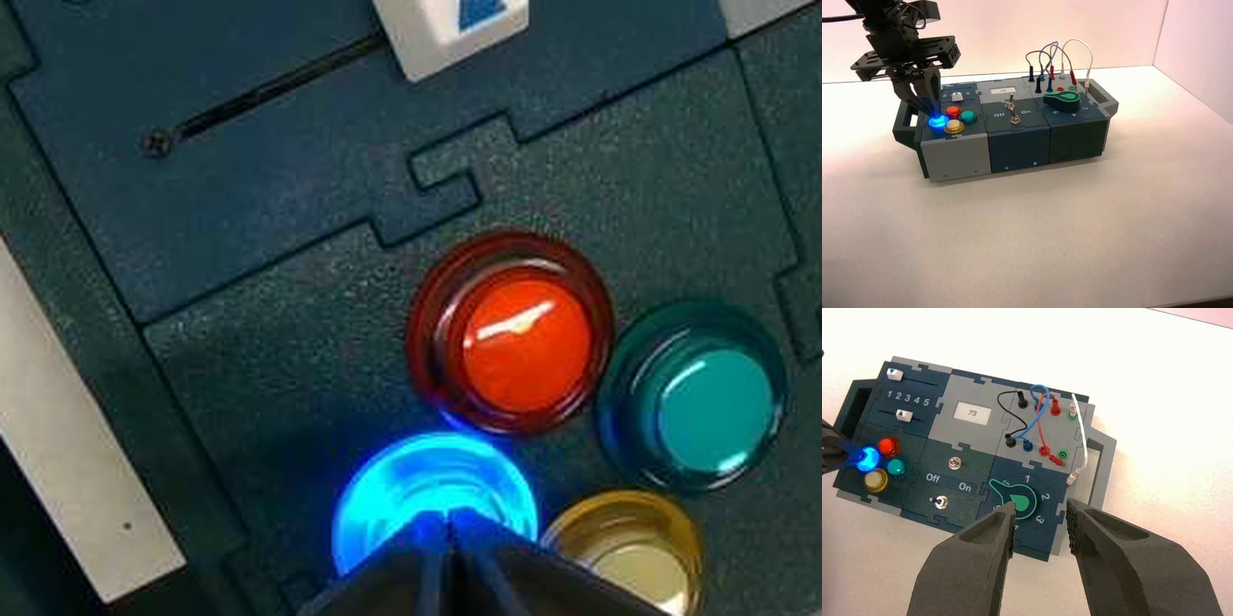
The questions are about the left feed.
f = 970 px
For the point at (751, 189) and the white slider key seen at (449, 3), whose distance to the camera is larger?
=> The farther one is the point at (751, 189).
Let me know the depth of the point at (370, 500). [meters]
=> Its depth is about 0.145 meters.
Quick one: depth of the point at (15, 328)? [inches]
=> That's 8.6 inches.
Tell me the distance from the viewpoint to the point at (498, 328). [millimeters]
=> Close to 142 millimeters.
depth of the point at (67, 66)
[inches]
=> Roughly 5.1 inches from the viewpoint.
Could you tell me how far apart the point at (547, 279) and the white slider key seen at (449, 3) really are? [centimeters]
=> About 4.1 centimeters apart.
